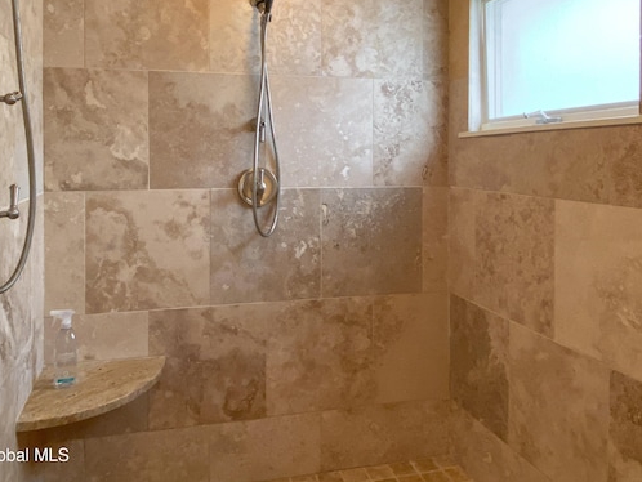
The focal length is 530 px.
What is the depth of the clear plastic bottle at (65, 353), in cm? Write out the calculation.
Edge pixels: (62, 309), (66, 386)
Physical size ≈ 28.0 cm
Size in the image = √((66 - 62)² + (386 - 309)²) = 77 px
Depth = focal length · physical size / size in the image = 530 · 28.0 / 77 = 192.7 cm
